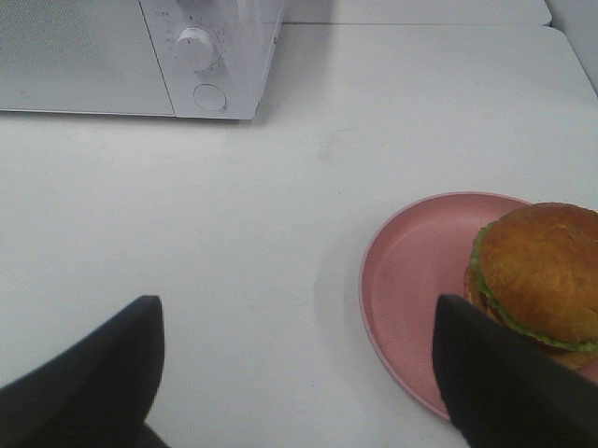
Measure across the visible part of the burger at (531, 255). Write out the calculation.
True size ~ 9.3 cm
Opposite edges: (531, 204), (531, 339)
Apparent size = 339 - 204 = 135 px
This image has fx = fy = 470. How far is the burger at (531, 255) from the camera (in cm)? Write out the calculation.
Depth = focal length * true size / apparent size = 470 * 9.3 / 135 = 32.4 cm
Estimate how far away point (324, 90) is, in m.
0.589
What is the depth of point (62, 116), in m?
0.575
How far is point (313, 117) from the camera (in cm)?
55.5
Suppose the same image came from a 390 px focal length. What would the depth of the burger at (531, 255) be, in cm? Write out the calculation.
Depth = focal length * true size / apparent size = 390 * 9.3 / 135 = 26.9 cm
